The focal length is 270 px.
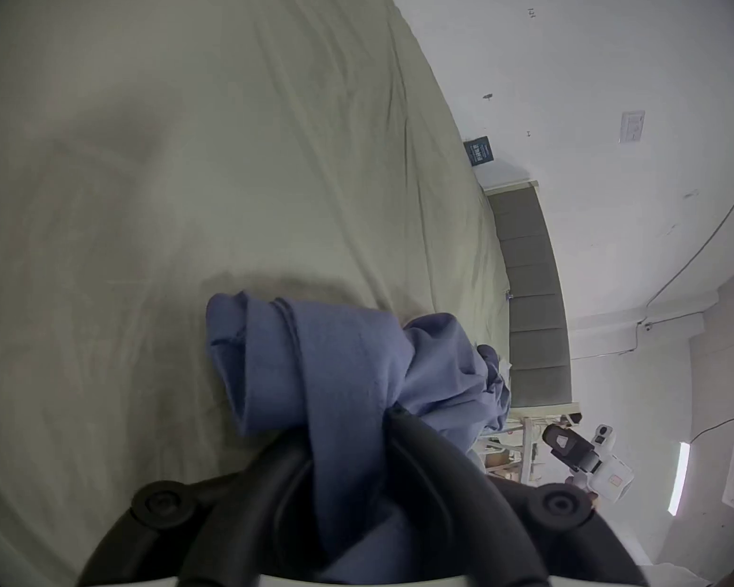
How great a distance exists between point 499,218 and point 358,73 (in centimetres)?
127.8

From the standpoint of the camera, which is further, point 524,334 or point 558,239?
point 558,239

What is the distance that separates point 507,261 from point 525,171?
577 mm

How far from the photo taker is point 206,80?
9.4 cm

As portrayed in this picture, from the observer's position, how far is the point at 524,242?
1182 millimetres

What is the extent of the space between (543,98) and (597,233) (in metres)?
1.37

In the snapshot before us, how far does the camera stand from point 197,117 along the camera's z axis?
0.09 meters

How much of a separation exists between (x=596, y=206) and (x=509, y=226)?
2.898 feet

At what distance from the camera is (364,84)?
0.25m

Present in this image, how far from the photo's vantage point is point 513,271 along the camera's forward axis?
1.16 m

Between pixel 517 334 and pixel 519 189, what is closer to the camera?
pixel 517 334

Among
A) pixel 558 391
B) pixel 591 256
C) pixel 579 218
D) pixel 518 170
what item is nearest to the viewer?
pixel 558 391

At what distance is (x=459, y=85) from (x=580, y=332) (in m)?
2.59

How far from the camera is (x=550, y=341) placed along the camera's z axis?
982mm

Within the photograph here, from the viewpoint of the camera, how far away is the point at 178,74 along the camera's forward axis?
0.08 metres

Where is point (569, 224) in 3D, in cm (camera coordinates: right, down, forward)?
(149.2, -48.8, 157.1)

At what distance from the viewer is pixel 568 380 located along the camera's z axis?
89.1cm

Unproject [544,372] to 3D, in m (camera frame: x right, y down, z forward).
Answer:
(0.750, 0.344, 0.951)

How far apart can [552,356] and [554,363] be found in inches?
1.19

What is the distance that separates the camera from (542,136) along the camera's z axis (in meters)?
1.01

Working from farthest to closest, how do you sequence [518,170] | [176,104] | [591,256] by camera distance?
1. [591,256]
2. [518,170]
3. [176,104]

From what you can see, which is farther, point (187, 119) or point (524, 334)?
point (524, 334)

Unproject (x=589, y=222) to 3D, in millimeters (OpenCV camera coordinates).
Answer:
(1657, -500, 1506)
